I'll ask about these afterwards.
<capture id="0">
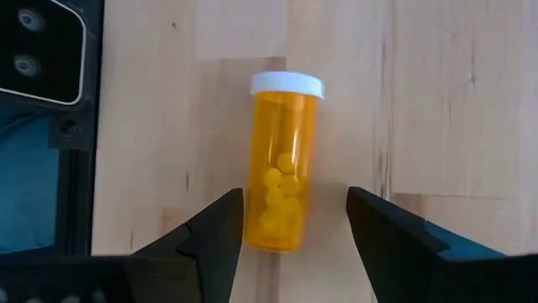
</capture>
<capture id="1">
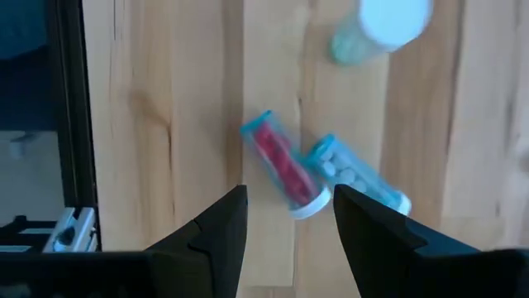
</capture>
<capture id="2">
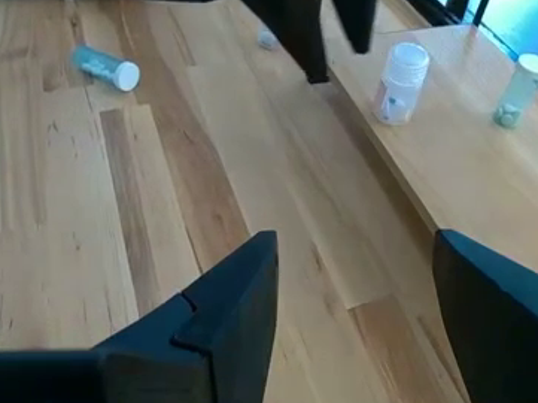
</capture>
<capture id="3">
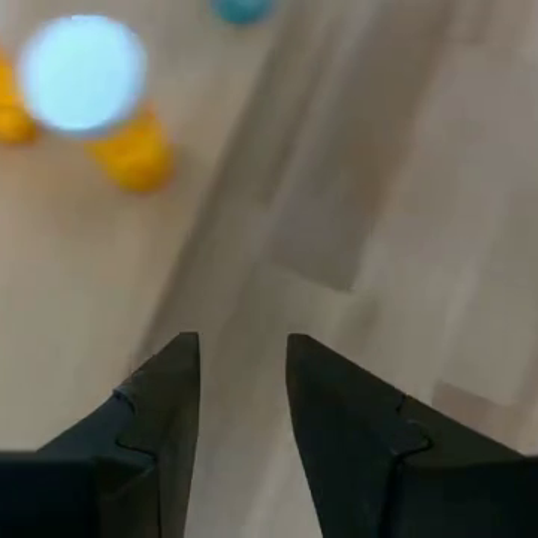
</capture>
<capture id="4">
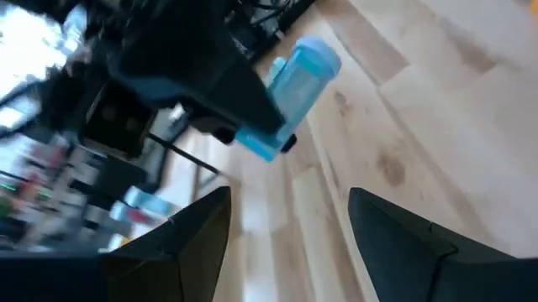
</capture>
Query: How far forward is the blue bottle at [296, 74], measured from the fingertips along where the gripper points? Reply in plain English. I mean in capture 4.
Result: The axial distance from the jaws to the blue bottle at [296, 74] is 38 millimeters.
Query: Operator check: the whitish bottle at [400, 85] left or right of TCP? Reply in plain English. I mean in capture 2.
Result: For alignment with the whitish bottle at [400, 85], the direction of travel is right.
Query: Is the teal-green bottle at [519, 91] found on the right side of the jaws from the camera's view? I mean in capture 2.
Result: yes
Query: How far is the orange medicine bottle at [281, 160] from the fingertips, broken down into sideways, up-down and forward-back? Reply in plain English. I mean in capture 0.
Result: In the end effector's own frame, reaching the orange medicine bottle at [281, 160] takes a move of 8 millimeters left, 17 millimeters up and 1 millimeter back.
